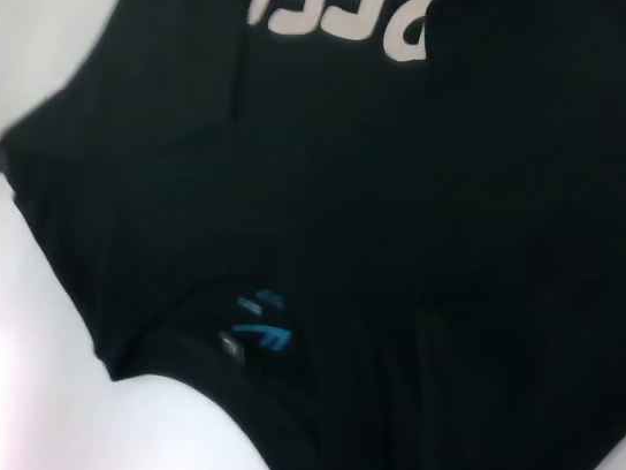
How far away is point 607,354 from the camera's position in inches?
9.14

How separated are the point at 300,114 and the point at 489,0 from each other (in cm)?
10.7

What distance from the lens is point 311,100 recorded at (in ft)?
1.149

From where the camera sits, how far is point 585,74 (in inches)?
10.27

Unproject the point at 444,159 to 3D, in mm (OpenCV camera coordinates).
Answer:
(55, -32, 292)

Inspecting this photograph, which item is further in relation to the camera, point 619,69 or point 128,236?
point 128,236

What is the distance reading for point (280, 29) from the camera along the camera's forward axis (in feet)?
1.240

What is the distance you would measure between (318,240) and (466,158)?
81 millimetres

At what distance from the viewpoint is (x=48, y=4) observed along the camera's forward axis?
583 millimetres

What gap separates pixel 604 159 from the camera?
0.250 m

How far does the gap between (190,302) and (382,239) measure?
12.5 cm

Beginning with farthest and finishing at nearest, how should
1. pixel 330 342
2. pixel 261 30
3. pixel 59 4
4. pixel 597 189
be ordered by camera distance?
pixel 59 4
pixel 261 30
pixel 330 342
pixel 597 189

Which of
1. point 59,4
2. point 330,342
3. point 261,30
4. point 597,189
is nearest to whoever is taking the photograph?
point 597,189

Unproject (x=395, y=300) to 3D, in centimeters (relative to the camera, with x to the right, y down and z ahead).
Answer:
(3.4, 2.7, 29.1)

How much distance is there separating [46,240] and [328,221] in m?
0.247

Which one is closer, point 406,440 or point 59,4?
point 406,440

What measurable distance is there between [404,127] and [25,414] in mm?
314

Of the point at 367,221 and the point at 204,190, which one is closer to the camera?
the point at 367,221

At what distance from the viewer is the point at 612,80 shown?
0.832ft

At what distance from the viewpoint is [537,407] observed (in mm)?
242

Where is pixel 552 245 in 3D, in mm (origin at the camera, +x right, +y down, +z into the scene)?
(87, 4, 254)

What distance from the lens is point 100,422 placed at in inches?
15.90

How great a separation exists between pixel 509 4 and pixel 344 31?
8.8 cm
